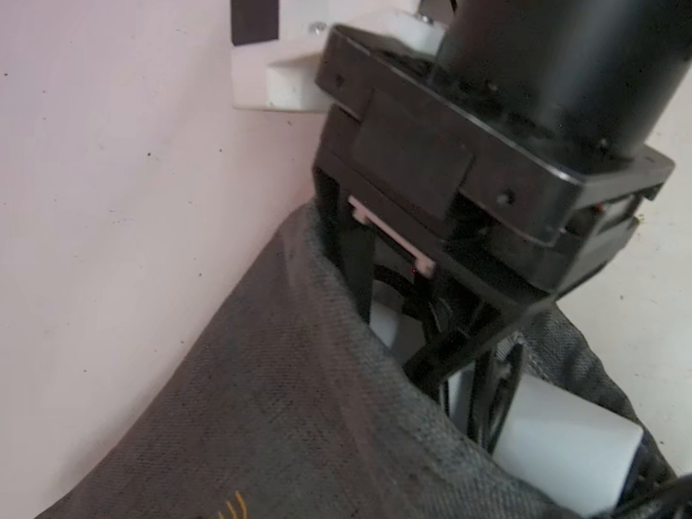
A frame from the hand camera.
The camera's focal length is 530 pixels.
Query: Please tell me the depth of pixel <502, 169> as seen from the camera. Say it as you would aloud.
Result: Ten centimetres
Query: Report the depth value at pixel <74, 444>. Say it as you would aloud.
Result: Thirty-two centimetres
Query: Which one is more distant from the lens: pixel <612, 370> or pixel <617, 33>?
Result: Pixel <612, 370>
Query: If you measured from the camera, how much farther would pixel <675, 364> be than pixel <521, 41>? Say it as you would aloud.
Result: Ten centimetres
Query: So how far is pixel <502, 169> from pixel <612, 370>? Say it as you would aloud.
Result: Sixteen centimetres
